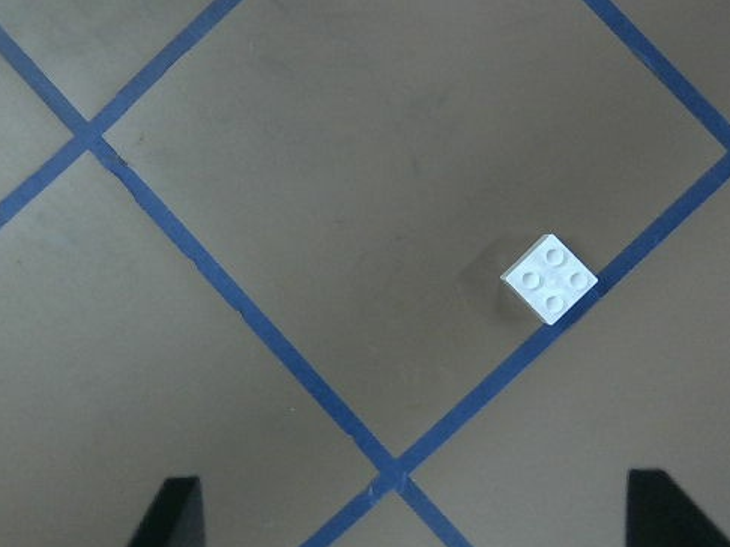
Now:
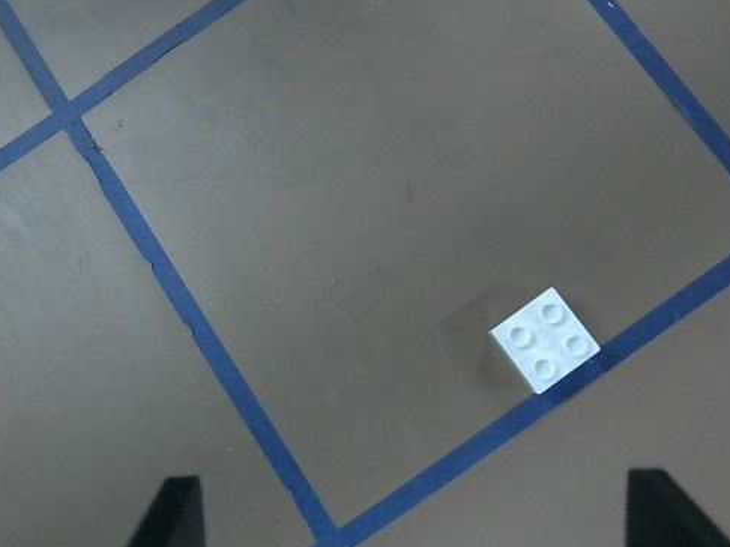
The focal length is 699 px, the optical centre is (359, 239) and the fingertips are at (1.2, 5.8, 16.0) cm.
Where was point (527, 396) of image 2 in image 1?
[540, 326]
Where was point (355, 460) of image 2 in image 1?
[401, 401]
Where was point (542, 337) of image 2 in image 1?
[549, 277]
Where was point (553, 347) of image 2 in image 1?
[559, 285]
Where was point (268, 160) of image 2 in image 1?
[283, 152]
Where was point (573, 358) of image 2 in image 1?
[576, 291]
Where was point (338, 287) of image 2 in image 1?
[365, 258]
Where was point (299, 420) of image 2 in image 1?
[349, 375]
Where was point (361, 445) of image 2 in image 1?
[405, 388]
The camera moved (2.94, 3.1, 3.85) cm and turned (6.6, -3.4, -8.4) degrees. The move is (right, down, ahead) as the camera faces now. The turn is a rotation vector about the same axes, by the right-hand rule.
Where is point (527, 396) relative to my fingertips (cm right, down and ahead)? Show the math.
Same point in image 1: (540, 326)
Lens distortion: small
Without the rotation = (540, 326) rotated by (-6.6, 3.4, 8.4) degrees = (568, 441)
Disparity in y = 441 - 396 = 45 px
Pixels from centre = 441 - 239 = 202 px
Depth = (focal length · move down - pixels from centre · move ahead) / disparity = (699 · 3.1 - 202 · 3.85) / 45 = (2166.9 - 777.7) / 45 = 1389.2 / 45 = 30.9 cm
Right of the camera = (x - centre x) · depth / focal length = (527 - 359) · 30.9 / 699 = 7.4 cm
Down from the camera = (y - centre y) · depth / focal length = (396 - 239) · 30.9 / 699 = 6.9 cm
From the fingertips = (right, down, depth) - fingertips = (7.4, 6.9, 30.9) - (1.2, 5.8, 16.0) = (6.2, 1.1, 14.9) cm
If I closed now, would that point be between the fingertips? no
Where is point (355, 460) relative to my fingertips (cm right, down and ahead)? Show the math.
Same point in image 1: (401, 401)
Lens distortion: small
Without the rotation = (401, 401) rotated by (-6.6, 3.4, 8.4) degrees = (414, 497)
Disparity in x = 414 - 355 = 59 px
Pixels from centre = 414 - 359 = 55 px
Depth = (focal length · move right - pixels from centre · move ahead) / disparity = (699 · 2.94 - 55 · 3.85) / 59 = (2055.06 - 211.75) / 59 = 1843.31 / 59 = 31.2 cm
Right of the camera = (x - centre x) · depth / focal length = (355 - 359) · 31.2 / 699 = -0.2 cm
Down from the camera = (y - centre y) · depth / focal length = (460 - 239) · 31.2 / 699 = 9.9 cm
From the fingertips = (right, down, depth) - fingertips = (-0.2, 9.9, 31.2) - (1.2, 5.8, 16.0) = (-1.4, 4.1, 15.2) cm
If I closed now, would that point be between the fingertips? no
